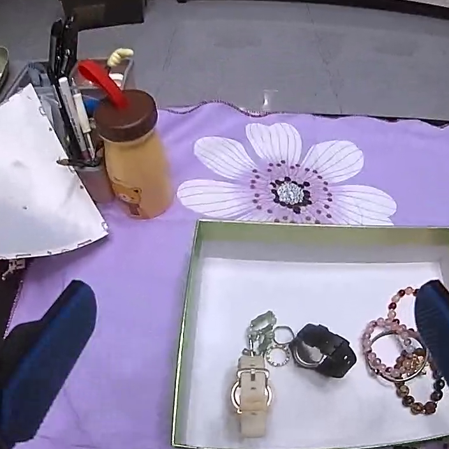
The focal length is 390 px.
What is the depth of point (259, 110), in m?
1.284
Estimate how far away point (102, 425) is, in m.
0.285
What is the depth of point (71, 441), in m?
0.269
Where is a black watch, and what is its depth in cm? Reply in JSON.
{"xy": [324, 351], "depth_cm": 29.3}
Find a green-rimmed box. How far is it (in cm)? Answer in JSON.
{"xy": [191, 277], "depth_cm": 33.0}
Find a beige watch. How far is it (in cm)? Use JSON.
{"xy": [251, 395], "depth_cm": 26.8}
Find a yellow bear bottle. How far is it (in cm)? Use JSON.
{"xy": [133, 162], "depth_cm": 38.2}
